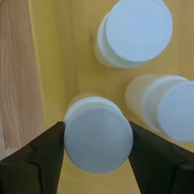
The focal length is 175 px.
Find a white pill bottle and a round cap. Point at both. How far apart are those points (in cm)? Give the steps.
White pill bottle: at (98, 141), depth ≈ 9.0 cm
Round cap: at (69, 142), depth ≈ 9.0 cm
Offset in the image plane ≈ 1.5 cm
Depth offset = 9.0 - 9.0 = 0.0 cm
Distance = sqrt(offset in the image plane^2 + depth offset^2) = sqrt(1.5^2 + 0.0^2) = 1.5 cm
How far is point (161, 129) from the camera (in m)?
0.10
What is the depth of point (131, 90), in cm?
14.9
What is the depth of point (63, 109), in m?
0.17
